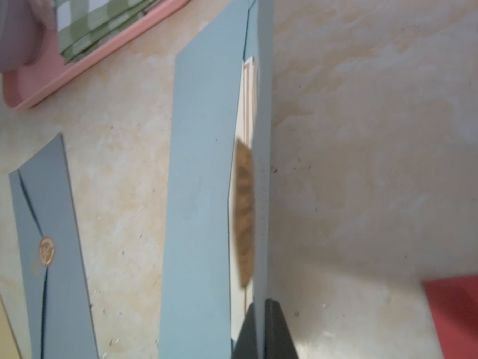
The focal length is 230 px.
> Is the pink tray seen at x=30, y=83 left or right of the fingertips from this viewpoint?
left
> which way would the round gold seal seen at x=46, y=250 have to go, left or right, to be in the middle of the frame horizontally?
right
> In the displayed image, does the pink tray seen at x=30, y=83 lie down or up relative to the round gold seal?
up
